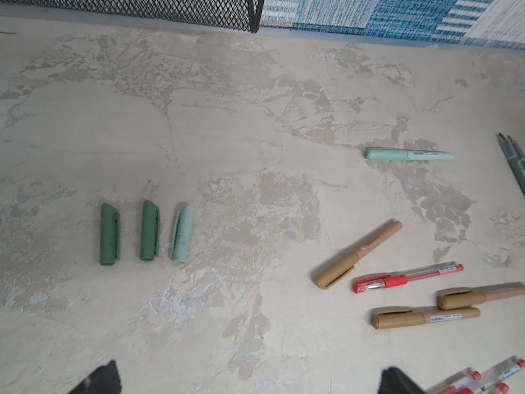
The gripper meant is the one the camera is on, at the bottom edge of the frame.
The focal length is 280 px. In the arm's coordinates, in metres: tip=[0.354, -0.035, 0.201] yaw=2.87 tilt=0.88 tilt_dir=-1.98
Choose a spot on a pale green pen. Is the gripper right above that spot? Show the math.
Pale green pen: at (409, 154)
Spot straight below the gripper: (211, 365)
Gap right in the picture ≈ 0.254 m
Gap up in the picture ≈ 0.239 m
Picture right, in the arm's axes = (cos(yaw), sin(yaw)) = (cos(2.87), sin(2.87)) = (-0.963, 0.268)
Picture up, in the arm's axes = (-sin(yaw), cos(yaw)) = (-0.268, -0.963)
Move = gap right * picture right + gap up * picture up = 0.254 * (-0.963, 0.268) + 0.239 * (-0.268, -0.963) = (-0.309, -0.162) m
Goal = tip + move = (0.354, -0.035) + (-0.309, -0.162) = (0.045, -0.197) m
Distance to move = sqrt((-0.309)^2 + (-0.162)^2) = 0.349 m
Lined up (within 0.02 m)? 0.349 >= 0.02, so no
